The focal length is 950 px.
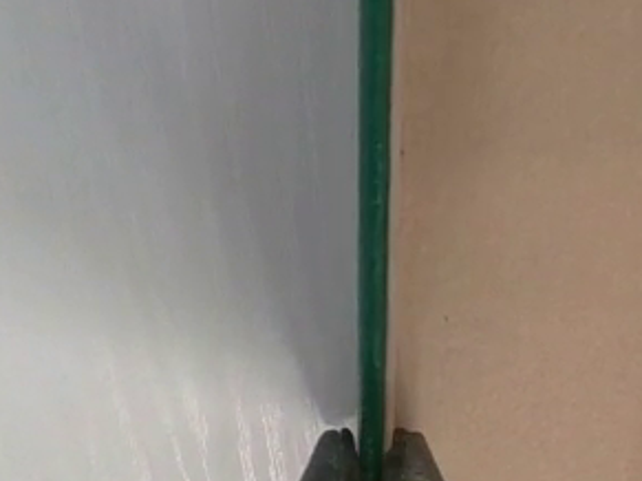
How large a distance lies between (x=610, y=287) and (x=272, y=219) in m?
0.049

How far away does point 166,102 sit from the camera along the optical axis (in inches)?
5.07

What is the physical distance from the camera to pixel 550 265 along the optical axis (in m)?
0.131

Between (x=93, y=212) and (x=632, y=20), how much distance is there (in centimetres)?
7.6

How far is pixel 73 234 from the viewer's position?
0.138 m

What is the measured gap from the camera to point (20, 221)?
0.137 meters

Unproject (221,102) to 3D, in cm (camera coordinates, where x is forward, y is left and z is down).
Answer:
(12.9, 1.3, -1.8)

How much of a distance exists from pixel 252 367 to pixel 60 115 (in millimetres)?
46

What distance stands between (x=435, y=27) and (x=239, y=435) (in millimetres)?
72

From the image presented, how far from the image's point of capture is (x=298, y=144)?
131 millimetres

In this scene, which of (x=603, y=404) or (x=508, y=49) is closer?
(x=508, y=49)

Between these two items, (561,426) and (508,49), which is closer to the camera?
(508,49)

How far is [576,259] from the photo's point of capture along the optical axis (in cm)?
13.1

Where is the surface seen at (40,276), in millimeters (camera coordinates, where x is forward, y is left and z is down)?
(141, 40, 6)

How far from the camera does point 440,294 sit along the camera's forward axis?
134 millimetres

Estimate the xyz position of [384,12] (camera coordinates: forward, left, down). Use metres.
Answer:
(0.109, -0.007, -0.025)

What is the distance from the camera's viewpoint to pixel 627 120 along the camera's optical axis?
0.122 metres

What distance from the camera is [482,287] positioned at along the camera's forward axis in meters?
0.133

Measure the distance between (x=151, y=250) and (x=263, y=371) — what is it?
0.026 metres
